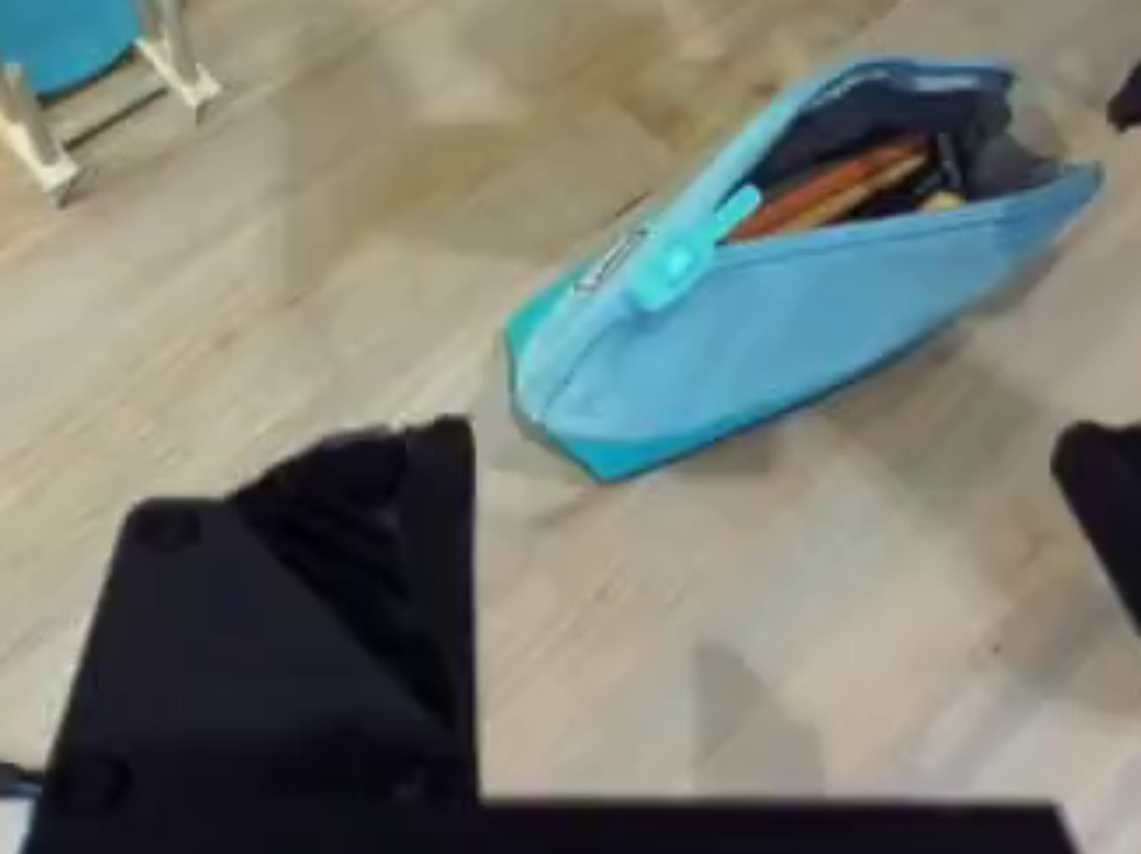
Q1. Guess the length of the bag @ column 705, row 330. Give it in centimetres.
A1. Roughly 23.1 cm.

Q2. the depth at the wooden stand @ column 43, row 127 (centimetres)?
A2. Roughly 49.5 cm.

